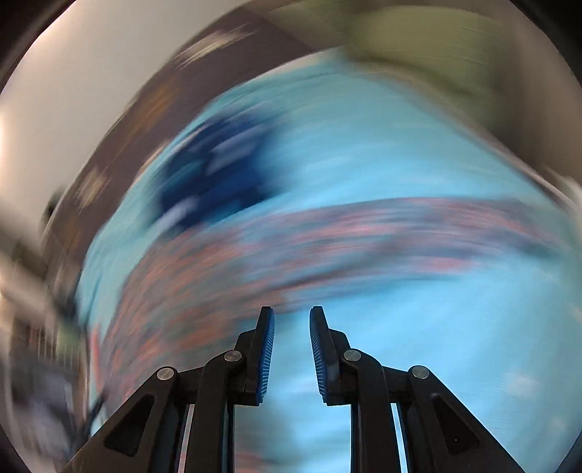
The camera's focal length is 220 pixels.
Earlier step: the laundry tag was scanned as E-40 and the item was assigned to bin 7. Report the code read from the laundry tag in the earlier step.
The laundry tag was scanned as E-40.

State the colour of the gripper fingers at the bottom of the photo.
The gripper fingers are black.

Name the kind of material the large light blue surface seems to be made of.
Fabric

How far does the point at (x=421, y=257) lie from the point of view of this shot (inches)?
Roughly 6.8 inches.

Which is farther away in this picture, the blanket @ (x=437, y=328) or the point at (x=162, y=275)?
The point at (x=162, y=275).

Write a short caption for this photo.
Gripper above rumpled fabric

